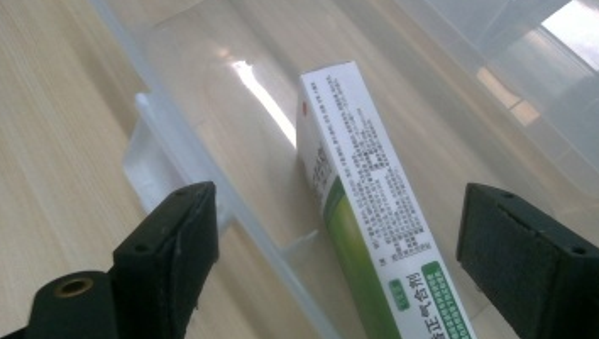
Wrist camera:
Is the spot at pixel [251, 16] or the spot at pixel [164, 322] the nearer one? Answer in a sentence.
Of the spot at pixel [251, 16] and the spot at pixel [164, 322], nearest the camera position is the spot at pixel [164, 322].
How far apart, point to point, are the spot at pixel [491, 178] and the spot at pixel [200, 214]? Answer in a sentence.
From the spot at pixel [491, 178] to the spot at pixel [200, 214] it is 9.4 in.
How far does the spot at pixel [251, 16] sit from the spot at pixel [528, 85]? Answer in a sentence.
The distance of the spot at pixel [528, 85] from the spot at pixel [251, 16] is about 8.9 in.
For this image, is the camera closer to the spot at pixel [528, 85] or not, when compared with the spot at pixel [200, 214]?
no
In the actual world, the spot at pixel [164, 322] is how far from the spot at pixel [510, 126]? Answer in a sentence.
As the crow flies, the spot at pixel [164, 322] to the spot at pixel [510, 126] is 11.2 in.
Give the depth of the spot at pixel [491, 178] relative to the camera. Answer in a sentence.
The distance between the lens and the spot at pixel [491, 178] is 10.3 in.
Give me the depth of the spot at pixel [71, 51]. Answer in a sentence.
From the viewpoint of this photo, the spot at pixel [71, 51] is 11.0 in away.
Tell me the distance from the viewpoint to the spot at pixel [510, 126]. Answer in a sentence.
From the viewpoint of this photo, the spot at pixel [510, 126] is 10.9 in away.
